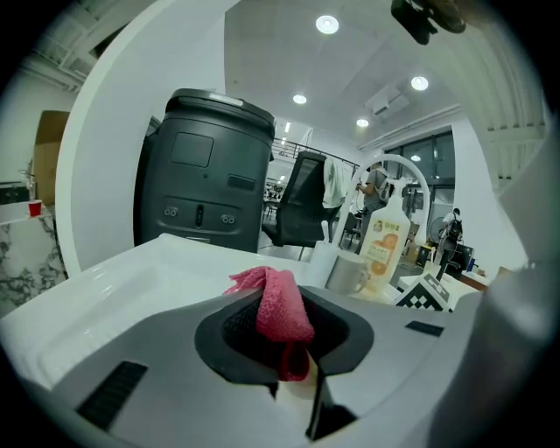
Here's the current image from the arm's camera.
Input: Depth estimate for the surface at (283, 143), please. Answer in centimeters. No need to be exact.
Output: Its depth is about 544cm.
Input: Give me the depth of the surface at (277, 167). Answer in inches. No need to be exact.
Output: It's about 203in away.
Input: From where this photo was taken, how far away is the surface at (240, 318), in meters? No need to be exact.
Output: About 0.07m from the camera.
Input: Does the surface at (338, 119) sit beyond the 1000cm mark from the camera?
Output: nope
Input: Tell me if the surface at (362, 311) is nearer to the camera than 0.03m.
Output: nope
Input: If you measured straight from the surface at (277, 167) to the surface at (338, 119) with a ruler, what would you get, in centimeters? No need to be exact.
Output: They're about 367cm apart.
